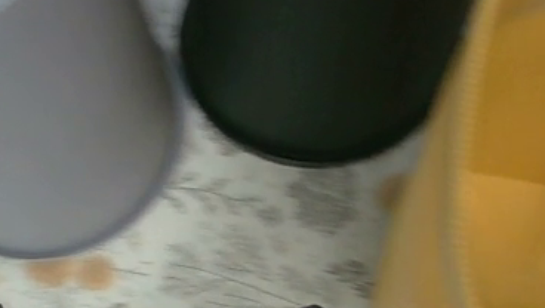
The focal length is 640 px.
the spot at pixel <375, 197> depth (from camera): 20.9 in
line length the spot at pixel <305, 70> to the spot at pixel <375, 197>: 5.5 in
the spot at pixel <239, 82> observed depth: 18.1 in
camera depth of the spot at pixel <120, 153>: 17.3 in
